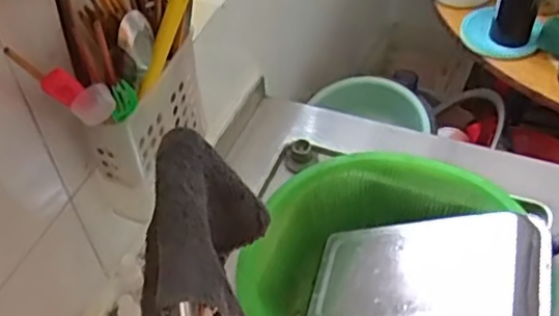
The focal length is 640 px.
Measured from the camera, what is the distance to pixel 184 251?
1.162ft

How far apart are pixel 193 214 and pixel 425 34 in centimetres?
124.7

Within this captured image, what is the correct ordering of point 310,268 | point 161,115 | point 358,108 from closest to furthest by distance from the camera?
point 161,115
point 310,268
point 358,108

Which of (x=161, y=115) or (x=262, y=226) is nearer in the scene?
(x=262, y=226)

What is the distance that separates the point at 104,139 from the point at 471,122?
71.6cm

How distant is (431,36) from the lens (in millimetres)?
1513

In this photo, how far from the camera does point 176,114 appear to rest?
2.080 feet

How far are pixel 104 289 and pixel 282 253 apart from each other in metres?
0.240

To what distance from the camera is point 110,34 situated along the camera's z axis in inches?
19.97

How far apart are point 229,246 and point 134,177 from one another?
187 millimetres

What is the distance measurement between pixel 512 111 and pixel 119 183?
97.7cm

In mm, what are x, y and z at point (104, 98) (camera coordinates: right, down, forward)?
(-134, -45, 487)

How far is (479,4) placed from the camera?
1.025 meters

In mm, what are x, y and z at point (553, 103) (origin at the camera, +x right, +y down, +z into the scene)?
(382, -75, 906)

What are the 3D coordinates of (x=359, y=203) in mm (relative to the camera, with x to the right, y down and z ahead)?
(107, 61, 857)

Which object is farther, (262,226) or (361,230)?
(361,230)

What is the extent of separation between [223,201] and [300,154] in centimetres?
44.4

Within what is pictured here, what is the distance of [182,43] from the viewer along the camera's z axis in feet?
1.948

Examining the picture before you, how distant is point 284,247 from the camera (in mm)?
824

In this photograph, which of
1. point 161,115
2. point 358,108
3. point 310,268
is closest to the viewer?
point 161,115

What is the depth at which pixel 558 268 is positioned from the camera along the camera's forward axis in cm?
73.8

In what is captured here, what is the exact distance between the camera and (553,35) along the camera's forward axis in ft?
3.080
